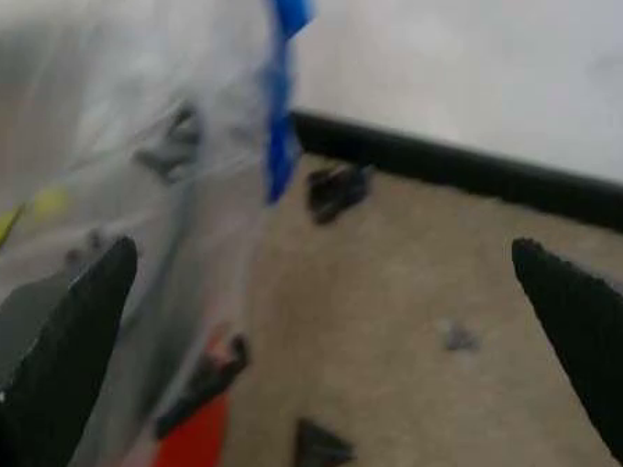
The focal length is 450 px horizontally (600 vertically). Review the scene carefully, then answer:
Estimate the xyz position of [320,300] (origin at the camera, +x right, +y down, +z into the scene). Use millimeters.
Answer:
(8, 58, 518)

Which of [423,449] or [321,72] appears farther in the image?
[321,72]

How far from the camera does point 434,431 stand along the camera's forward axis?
449 millimetres

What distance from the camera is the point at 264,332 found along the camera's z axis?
50.1 centimetres

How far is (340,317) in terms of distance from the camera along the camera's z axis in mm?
508

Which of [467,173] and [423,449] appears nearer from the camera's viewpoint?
[423,449]

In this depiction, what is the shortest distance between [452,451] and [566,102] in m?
0.285

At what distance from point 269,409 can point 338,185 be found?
23.3cm

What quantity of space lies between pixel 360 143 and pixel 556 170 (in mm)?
220

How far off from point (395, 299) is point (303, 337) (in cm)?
10.9

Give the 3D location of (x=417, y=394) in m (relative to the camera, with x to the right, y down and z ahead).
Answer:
(0.106, 0.122, 0.468)

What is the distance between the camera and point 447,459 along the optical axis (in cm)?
43.7

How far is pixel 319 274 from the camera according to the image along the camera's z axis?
53.4 cm

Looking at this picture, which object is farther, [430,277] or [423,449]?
[430,277]

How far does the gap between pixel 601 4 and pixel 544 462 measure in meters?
0.312

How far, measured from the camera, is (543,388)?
47.0cm

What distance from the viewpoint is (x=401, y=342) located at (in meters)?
0.494

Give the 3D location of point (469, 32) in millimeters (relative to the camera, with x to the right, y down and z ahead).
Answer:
(153, -148, 459)

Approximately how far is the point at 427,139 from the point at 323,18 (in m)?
0.165

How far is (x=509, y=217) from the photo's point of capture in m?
0.561

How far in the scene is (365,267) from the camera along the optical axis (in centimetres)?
53.8
